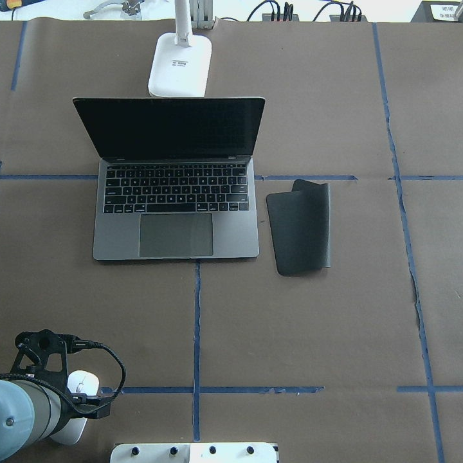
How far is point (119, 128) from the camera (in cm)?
91.3
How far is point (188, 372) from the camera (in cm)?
76.5
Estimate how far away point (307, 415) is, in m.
0.743
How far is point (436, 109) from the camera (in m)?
0.960
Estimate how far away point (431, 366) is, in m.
0.772
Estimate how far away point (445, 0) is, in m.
1.145
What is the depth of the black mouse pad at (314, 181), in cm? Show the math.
Physical size ≈ 6.4 cm
Edges: (297, 179), (330, 183)
Size in pixels = √((330 - 297)² + (183 - 179)²) = 33 px
Focal length ≈ 450 px
Depth = focal length × physical size / size in pixels = 450 × 6.4 / 33 = 87.3 cm
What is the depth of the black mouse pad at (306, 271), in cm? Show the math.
Physical size ≈ 9.0 cm
Edges: (281, 275), (330, 267)
Size in pixels = √((330 - 281)² + (275 - 267)²) = 50 px
Depth = focal length × physical size / size in pixels = 450 × 9.0 / 50 = 81.0 cm
